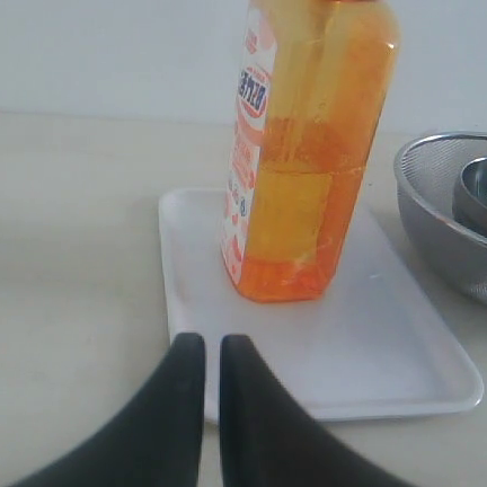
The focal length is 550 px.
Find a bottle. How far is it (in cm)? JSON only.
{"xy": [319, 56], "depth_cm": 31.1}
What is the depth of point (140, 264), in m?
0.432
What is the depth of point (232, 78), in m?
0.641
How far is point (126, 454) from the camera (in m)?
0.069
